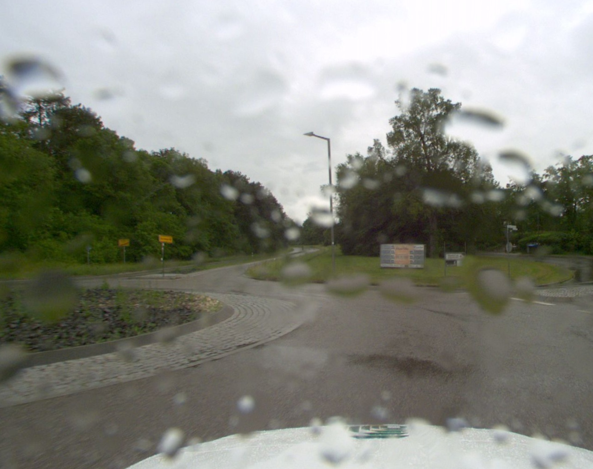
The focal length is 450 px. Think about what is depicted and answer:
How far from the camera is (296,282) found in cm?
2561

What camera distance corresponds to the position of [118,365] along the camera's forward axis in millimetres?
6556

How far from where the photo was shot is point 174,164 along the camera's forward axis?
265 ft

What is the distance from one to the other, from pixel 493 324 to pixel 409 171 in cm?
4631

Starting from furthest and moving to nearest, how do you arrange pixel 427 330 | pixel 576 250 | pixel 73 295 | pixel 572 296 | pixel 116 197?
1. pixel 576 250
2. pixel 116 197
3. pixel 572 296
4. pixel 73 295
5. pixel 427 330

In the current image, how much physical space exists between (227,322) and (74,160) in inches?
1974

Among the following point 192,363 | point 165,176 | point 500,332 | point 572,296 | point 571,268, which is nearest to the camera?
point 192,363

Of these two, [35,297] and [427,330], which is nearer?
[427,330]

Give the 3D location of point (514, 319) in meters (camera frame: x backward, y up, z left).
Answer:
(-9.88, -1.98, -5.14)

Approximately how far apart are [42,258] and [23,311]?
3442 cm

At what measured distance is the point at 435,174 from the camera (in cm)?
5552

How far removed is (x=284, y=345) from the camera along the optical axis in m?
7.36

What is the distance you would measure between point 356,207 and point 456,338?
201ft

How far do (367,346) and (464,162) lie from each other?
170 ft

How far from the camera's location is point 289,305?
1395 centimetres

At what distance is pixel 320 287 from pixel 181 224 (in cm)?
4916

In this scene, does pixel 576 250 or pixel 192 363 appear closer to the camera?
pixel 192 363

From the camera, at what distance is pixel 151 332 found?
8.85 metres

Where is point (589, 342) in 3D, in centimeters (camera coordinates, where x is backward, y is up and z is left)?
(-721, -187, -518)

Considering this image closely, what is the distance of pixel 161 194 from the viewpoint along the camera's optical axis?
77.1 m

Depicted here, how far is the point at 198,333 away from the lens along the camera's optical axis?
9.33 meters

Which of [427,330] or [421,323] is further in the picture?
[421,323]

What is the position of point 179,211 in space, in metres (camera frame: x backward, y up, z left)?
(-76.46, 3.49, 18.13)
